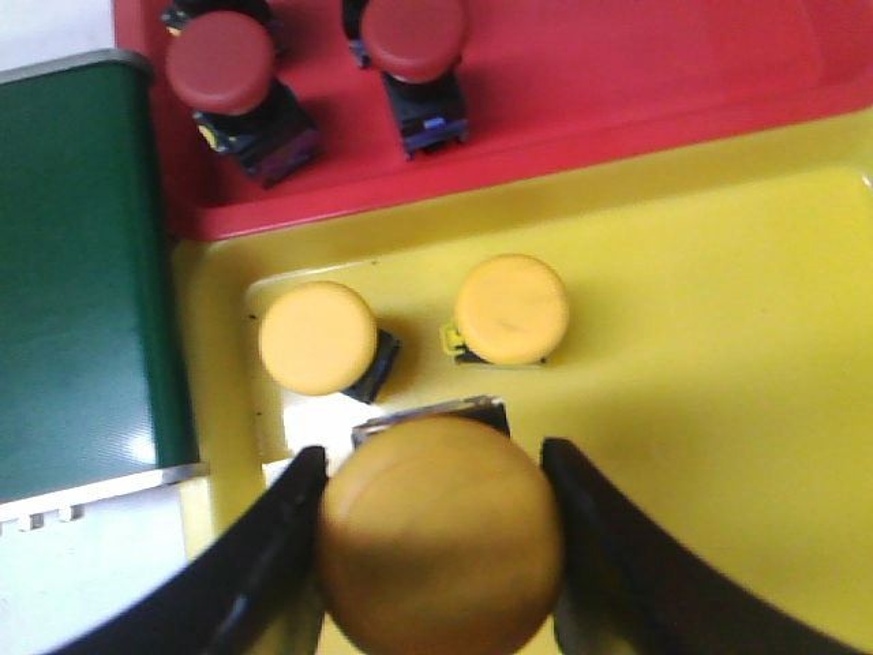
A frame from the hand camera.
Operator: Could you work out the distance between the yellow tray seen at x=711, y=371 and the red tray seen at x=574, y=82, in mm? Return JSON.
Robot: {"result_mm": 144}
Operator: Could you work out the distance between the yellow button seen at x=319, y=328 and the round red mushroom-head button seen at x=220, y=60, in mm? Return JSON.
Robot: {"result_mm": 102}
Operator: Quick one: depth of the red tray seen at x=574, y=82, in mm? Return JSON.
Robot: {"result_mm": 312}
Operator: Measure the width of the yellow button seen at x=319, y=328 from the image. (in mm) Return JSON.
Robot: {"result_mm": 38}
